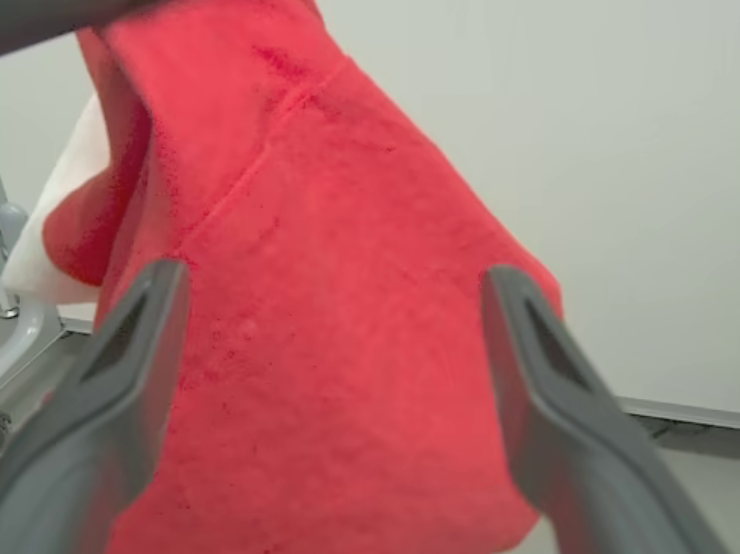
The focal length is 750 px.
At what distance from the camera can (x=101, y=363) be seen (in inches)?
3.45

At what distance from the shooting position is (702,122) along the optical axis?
61.3 centimetres

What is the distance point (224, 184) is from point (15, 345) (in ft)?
2.92

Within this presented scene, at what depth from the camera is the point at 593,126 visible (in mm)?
639

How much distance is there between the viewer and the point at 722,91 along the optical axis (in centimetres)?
59.6

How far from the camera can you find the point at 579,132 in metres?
0.65

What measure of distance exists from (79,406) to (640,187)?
642mm

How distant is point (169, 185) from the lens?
0.408ft

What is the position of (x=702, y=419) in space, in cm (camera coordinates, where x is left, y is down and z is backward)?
(-33.5, 14.4, -76.9)

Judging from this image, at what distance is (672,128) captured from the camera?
0.62 metres

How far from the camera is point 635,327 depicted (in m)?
0.73

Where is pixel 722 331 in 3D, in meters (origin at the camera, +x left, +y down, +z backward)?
(-0.329, 0.051, -0.710)
